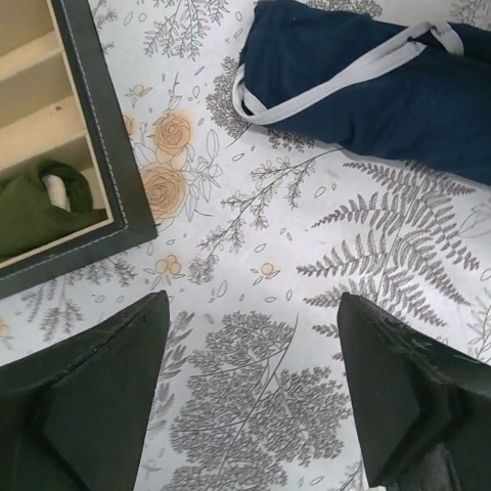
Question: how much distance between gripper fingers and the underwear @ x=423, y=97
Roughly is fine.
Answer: Measured at the fingertips, my distance to the underwear @ x=423, y=97 is 18cm.

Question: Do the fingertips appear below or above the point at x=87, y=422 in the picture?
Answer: The fingertips appear above the point at x=87, y=422 in the picture.

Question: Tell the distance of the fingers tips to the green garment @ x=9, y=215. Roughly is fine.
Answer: Straight-line range from the fingertips to the green garment @ x=9, y=215: 18cm.

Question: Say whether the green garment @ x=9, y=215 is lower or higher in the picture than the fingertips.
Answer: The green garment @ x=9, y=215 is higher in the picture.

